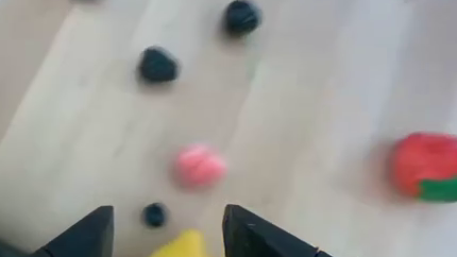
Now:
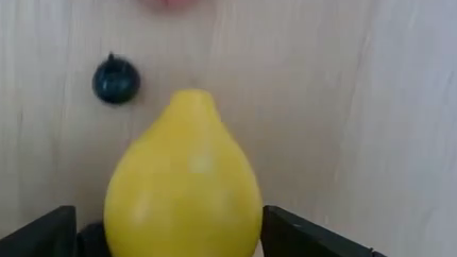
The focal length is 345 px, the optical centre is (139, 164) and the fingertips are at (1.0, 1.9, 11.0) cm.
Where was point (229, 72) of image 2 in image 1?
[211, 226]
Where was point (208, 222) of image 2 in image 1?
out of view
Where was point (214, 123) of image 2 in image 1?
[200, 252]
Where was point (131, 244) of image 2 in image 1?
out of view
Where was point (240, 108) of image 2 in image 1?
[215, 247]
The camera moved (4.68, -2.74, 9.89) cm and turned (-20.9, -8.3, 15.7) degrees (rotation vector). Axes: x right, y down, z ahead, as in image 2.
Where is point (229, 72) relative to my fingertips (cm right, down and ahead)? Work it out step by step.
Same point in image 1: (211, 226)
Lens distortion: small
Corrected for the turn = (211, 226) rotated by (20.9, 8.3, -15.7) degrees = (264, 70)
Shift in x = 264 − 229 = 35 px
Pixels from centre = 264 − 139 = 125 px
Depth = (focal length × move right − pixels from centre × move ahead) / shift = (345 × 4.68 − 125 × 9.89) / 35 = (1614.6 − 1236.25) / 35 = 378.35 / 35 = 10.8 cm
Right of the camera = (x − centre x) × depth / focal length = (229 − 139) × 10.8 / 345 = 2.8 cm
Down from the camera = (y − centre y) × depth / focal length = (72 − 164) × 10.8 / 345 = -2.9 cm
From the fingertips = (right, down, depth) − fingertips = (2.8, -2.9, 10.8) − (1.0, 1.9, 11.0) = (1.8, -4.8, -0.2) cm
If I closed now, would that point be between the fingertips? no
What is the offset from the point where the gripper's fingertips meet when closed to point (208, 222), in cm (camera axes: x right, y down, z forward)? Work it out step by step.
Same point in image 1: out of view, so can't triangulate
Depth by eye ≈ 9.0 cm
Right of the camera = (x − centre x) × depth / focal length = (208 − 139) × 9.0 / 345 = 1.8 cm
Down from the camera = (y − centre y) × depth / focal length = (222 − 164) × 9.0 / 345 = 1.5 cm
From the fingertips = (right, down, depth) − fingertips = (1.8, 1.5, 9.0) − (1.0, 1.9, 11.0) = (0.8, -0.4, -2.0) cm
If I closed now, would that point be between the fingertips? maybe
